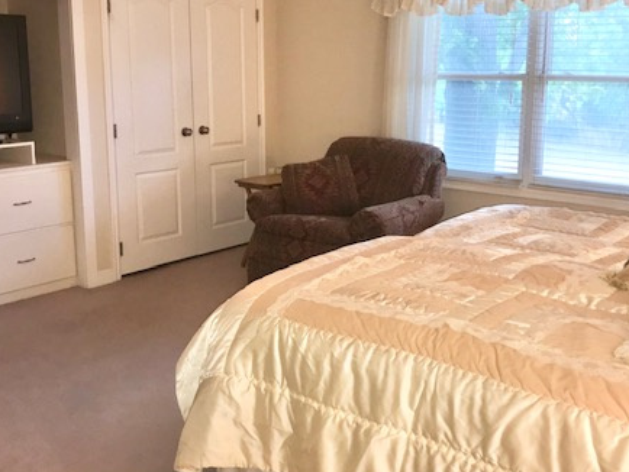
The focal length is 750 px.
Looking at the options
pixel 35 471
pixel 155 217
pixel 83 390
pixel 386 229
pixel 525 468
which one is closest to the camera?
pixel 525 468

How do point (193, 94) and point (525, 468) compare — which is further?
point (193, 94)

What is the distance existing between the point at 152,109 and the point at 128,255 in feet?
3.30

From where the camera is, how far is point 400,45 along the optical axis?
498 cm

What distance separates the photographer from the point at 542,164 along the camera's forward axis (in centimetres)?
463

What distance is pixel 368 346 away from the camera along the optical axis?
6.69ft

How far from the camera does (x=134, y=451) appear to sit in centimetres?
287

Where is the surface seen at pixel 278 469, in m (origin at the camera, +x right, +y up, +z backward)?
(-0.10, -0.67, -2.19)

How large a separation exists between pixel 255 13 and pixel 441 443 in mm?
4414

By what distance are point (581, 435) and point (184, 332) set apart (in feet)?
9.08

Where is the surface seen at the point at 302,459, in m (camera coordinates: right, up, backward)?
(-0.03, -0.63, -2.13)

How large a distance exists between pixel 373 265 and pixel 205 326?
611mm

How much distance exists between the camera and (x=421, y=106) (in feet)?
16.3

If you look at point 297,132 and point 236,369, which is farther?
point 297,132

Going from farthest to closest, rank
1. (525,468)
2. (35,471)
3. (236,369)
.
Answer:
(35,471) → (236,369) → (525,468)

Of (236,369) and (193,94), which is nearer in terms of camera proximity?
(236,369)

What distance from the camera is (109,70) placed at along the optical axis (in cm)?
478

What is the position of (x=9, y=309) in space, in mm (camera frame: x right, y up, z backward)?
(-1785, -426, -4456)

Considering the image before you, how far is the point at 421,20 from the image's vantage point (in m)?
4.89

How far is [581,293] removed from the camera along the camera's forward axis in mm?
2271

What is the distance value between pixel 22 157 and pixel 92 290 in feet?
3.07

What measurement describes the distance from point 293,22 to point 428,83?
134 cm

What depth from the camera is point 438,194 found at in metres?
4.72
